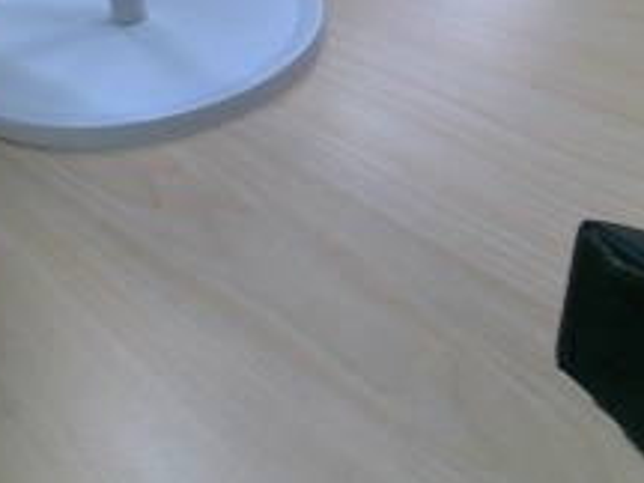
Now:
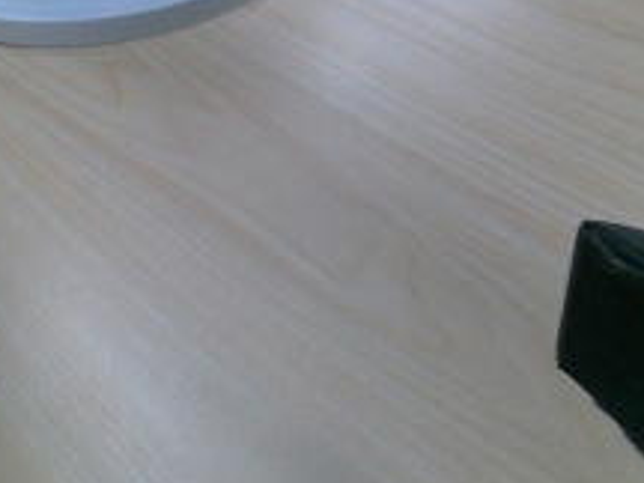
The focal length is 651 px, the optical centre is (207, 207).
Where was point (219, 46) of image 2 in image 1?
[251, 145]
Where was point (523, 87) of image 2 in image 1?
[552, 181]
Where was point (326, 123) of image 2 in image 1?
[360, 224]
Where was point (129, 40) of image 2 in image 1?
[164, 140]
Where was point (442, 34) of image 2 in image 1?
[468, 127]
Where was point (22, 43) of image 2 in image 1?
[61, 146]
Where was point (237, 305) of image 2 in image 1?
[284, 419]
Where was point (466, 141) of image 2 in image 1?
[500, 240]
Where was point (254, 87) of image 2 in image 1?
[288, 188]
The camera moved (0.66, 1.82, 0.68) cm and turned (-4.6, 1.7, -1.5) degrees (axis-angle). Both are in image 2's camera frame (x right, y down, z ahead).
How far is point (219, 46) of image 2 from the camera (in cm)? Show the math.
In image 1: (251, 145)
Lens distortion: small
With the camera's turn undone = (251, 145) rotated by (4.6, -1.7, 1.5) degrees = (234, 93)
Shift in y = 93 - 46 = 47 px
Pixels from centre = 93 - 207 = -114 px
Depth = (focal length * move down - pixels from centre * move ahead) / shift = (651 * 1.82 - (-114) * 0.68) / 47 = (1184.82 - (-77.52)) / 47 = 1262.34 / 47 = 26.9 cm
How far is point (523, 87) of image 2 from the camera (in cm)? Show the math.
In image 1: (552, 181)
Lens distortion: small
With the camera's turn undone = (552, 181) rotated by (4.6, -1.7, 1.5) degrees = (531, 138)
Shift in y = 138 - 87 = 51 px
Pixels from centre = 138 - 207 = -69 px
Depth = (focal length * move down - pixels from centre * move ahead) / shift = (651 * 1.82 - (-69) * 0.68) / 51 = (1184.82 - (-46.92)) / 51 = 1231.74 / 51 = 24.2 cm
